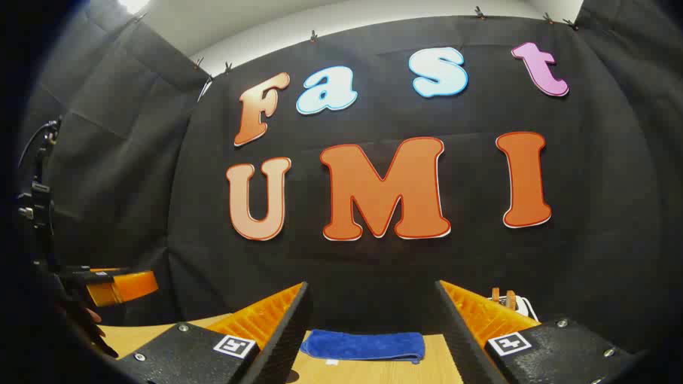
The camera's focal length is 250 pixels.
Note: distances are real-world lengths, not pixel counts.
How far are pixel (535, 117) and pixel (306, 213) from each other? 30.6 in
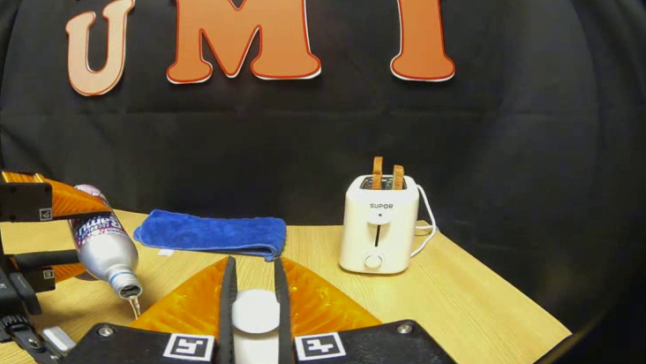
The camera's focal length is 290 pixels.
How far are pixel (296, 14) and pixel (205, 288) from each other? 22.9 in
